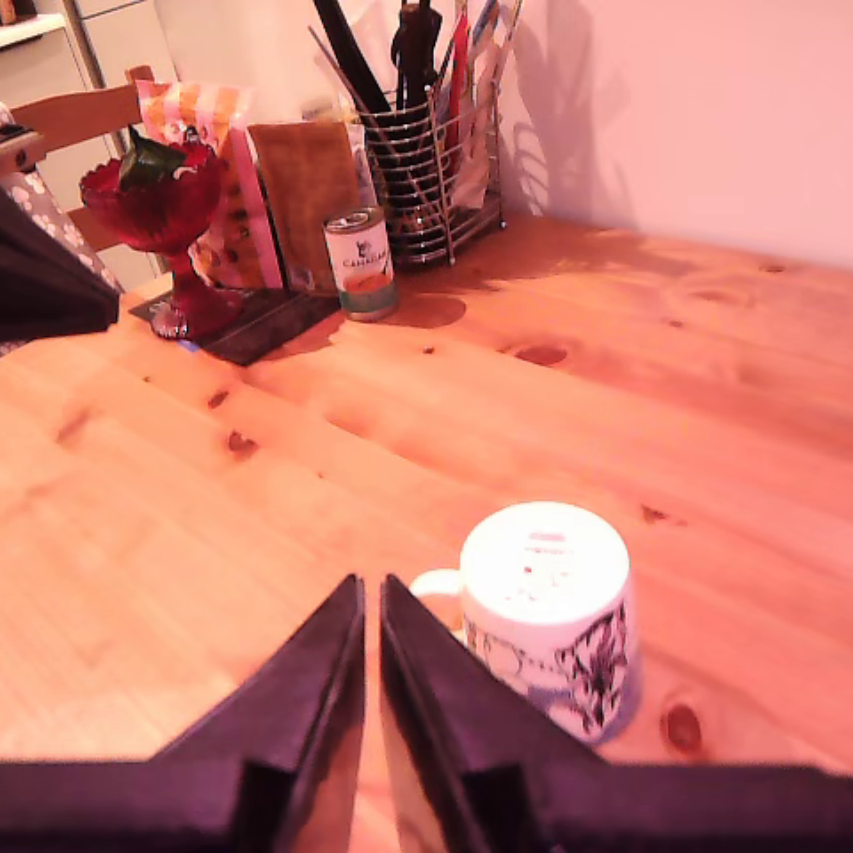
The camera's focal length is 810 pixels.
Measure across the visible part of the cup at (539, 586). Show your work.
Physical size ≈ 11.4 cm
Edges: (479, 526), (641, 688)
Apparent size = sqrt((641 - 479)^2 + (688 - 526)^2) = 229 px
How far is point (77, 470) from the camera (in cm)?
62.1
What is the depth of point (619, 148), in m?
0.766
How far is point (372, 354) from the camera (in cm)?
68.5
